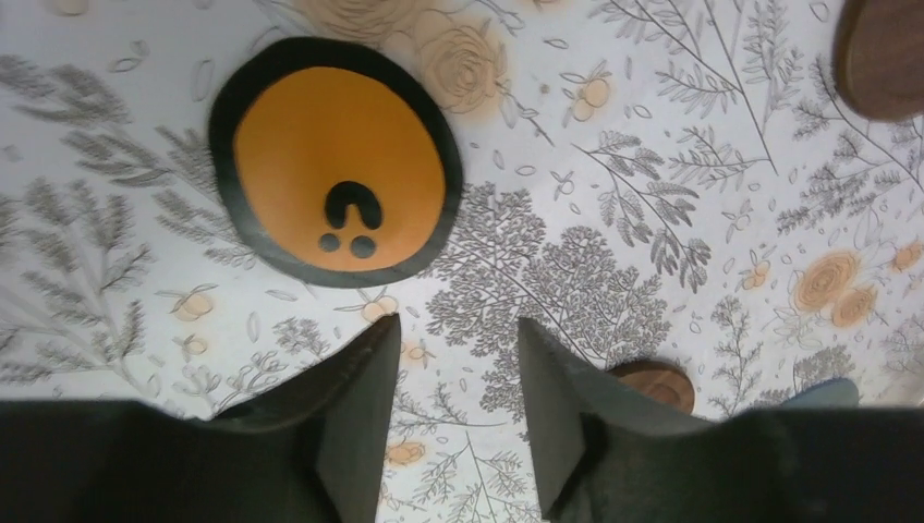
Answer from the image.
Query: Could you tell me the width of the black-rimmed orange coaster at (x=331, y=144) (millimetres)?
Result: It measures about 80 mm.
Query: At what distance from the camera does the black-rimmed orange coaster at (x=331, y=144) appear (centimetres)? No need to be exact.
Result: Around 15 cm.
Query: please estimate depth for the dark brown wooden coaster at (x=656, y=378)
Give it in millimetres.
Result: The camera is 255 mm from the dark brown wooden coaster at (x=656, y=378).
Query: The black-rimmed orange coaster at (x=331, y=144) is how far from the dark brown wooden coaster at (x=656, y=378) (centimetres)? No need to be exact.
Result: approx 21 cm
